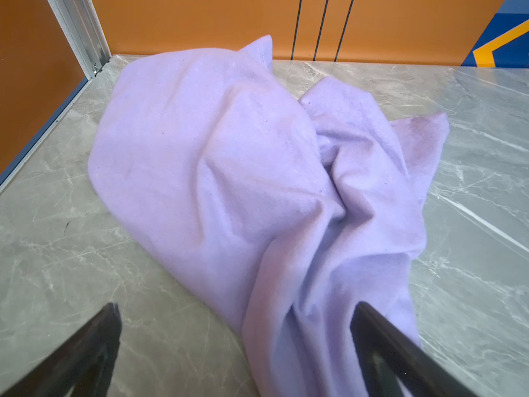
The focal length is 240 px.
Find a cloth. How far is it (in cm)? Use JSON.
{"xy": [268, 190], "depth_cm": 15.7}
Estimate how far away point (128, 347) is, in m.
0.149
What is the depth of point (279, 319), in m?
0.120
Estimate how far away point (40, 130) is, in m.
0.336
